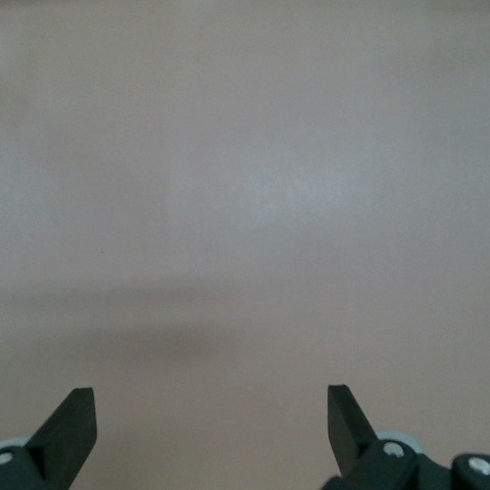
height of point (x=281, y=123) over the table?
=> 0.000 meters
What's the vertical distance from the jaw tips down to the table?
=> 0.491 meters
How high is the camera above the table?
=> 0.652 meters
